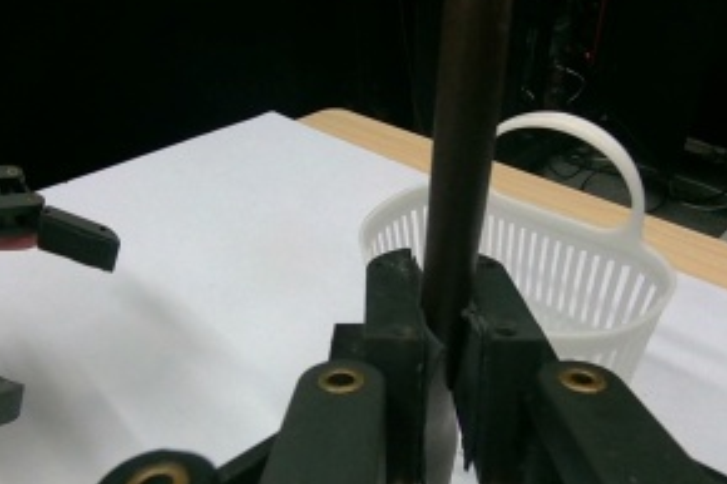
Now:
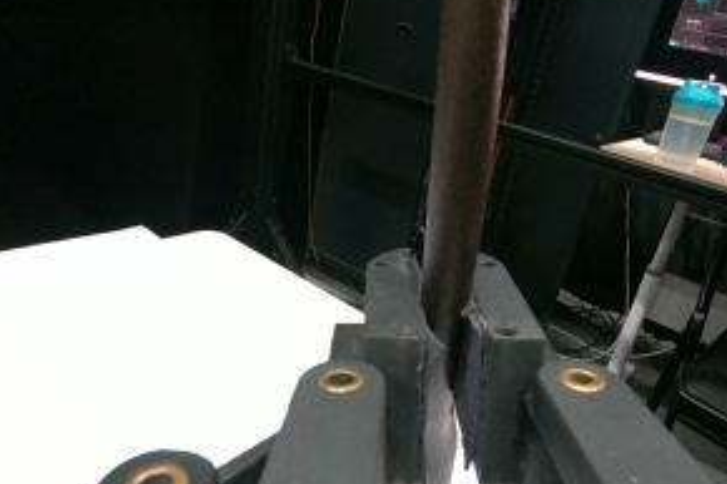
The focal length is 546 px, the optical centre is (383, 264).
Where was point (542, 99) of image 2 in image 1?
out of view
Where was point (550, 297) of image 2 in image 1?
[676, 146]
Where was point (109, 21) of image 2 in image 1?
out of view
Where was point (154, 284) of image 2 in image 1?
[295, 156]
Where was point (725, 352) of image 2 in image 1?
out of view
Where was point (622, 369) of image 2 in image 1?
out of view
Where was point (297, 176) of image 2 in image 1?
[393, 58]
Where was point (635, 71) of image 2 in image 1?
out of view
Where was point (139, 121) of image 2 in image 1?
[237, 28]
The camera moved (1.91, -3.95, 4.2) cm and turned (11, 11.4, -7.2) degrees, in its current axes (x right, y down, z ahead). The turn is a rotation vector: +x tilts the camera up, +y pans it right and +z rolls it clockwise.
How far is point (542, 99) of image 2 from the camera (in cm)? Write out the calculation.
In image 1: out of view, so can't triangulate
Depth by eye ≈ 169.3 cm
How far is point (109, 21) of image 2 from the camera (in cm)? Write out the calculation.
In image 1: out of view, so can't triangulate
Depth by eye ≈ 113.9 cm
